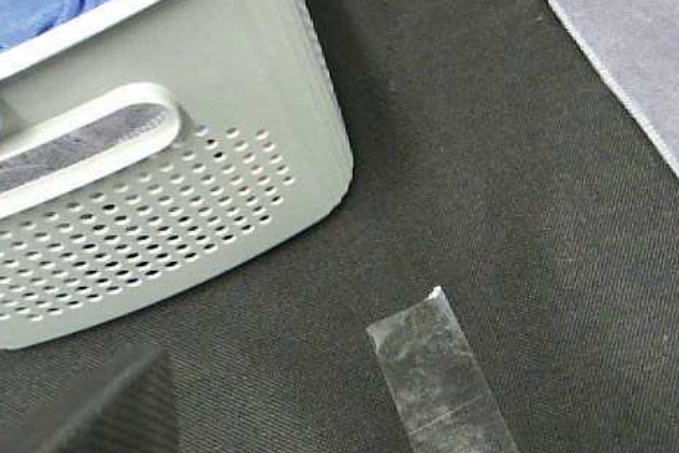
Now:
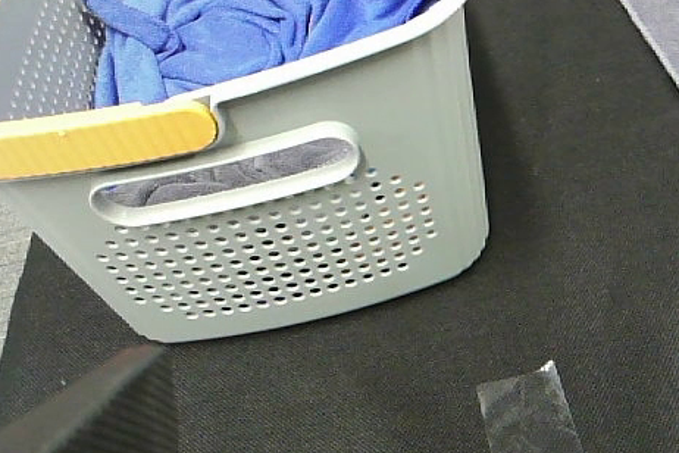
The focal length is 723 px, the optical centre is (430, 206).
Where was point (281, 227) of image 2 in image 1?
[110, 208]
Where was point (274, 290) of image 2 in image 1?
[123, 273]
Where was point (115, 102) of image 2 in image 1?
out of view
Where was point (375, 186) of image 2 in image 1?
[210, 143]
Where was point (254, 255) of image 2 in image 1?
[88, 243]
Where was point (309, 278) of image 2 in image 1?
[160, 253]
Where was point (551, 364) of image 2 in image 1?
[439, 289]
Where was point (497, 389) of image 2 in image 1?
[387, 326]
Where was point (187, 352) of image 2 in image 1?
[44, 353]
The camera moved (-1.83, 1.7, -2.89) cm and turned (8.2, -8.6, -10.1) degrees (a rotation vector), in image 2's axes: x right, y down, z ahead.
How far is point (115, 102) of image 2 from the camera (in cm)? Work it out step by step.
In image 1: out of view, so can't triangulate
Estimated depth ~ 49.8 cm
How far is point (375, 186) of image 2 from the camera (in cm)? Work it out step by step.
In image 1: (210, 143)
Lens distortion: small
Without the rotation = (210, 143) rotated by (-8.2, 8.6, 10.1) degrees = (330, 220)
Disparity in x = 330 - 375 = -45 px
Pixels from centre = 330 - 430 = -100 px
Depth = (focal length * move right - pixels from centre * move ahead) / disparity = (723 * (-1.83) - (-100) * (-2.89)) / (-45) = (-1323.09 - 289) / (-45) = -1612.09 / (-45) = 35.8 cm
